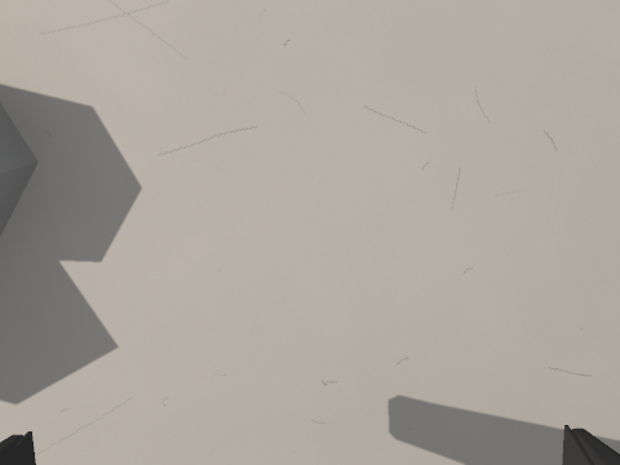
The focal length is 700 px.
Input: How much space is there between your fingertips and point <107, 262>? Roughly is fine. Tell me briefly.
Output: Around 8 cm to point <107, 262>.
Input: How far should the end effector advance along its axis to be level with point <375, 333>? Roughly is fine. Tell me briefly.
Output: Approx. 5 cm.
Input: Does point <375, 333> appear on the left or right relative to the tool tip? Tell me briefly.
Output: From what I can see, right.
